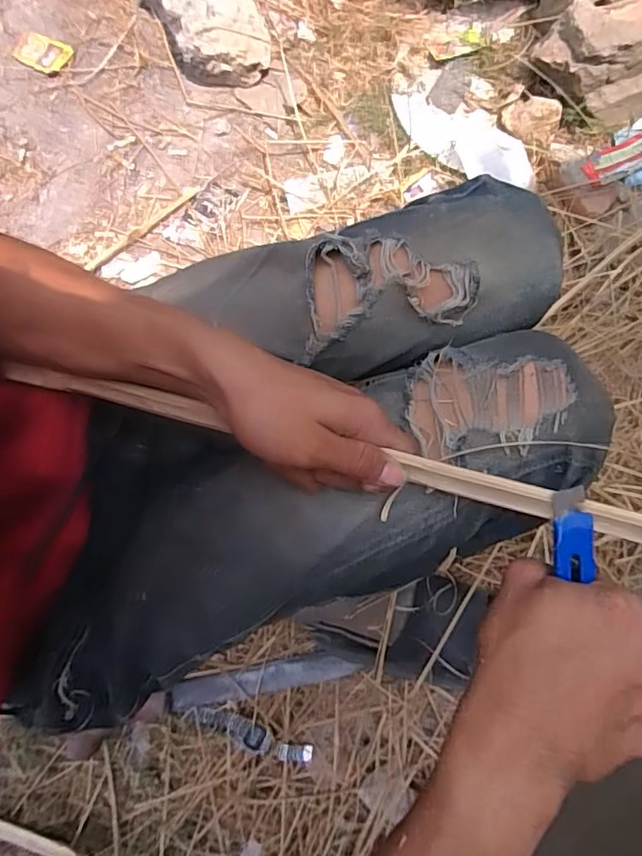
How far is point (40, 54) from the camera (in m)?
0.979
